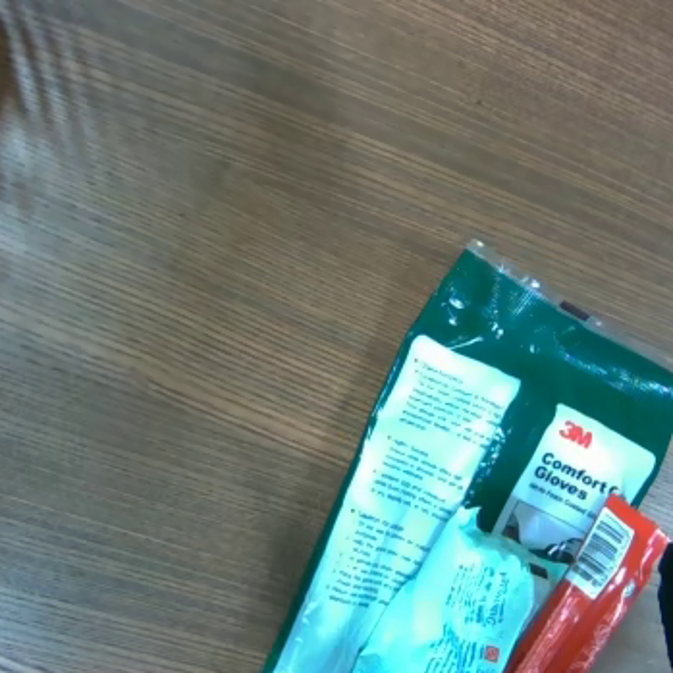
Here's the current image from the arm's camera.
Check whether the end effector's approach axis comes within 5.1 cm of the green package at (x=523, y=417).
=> No.
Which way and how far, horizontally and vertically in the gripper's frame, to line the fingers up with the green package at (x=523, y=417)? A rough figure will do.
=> Right by 3 in / down by 3 in.
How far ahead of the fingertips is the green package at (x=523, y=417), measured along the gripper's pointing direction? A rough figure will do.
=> About 6 in.
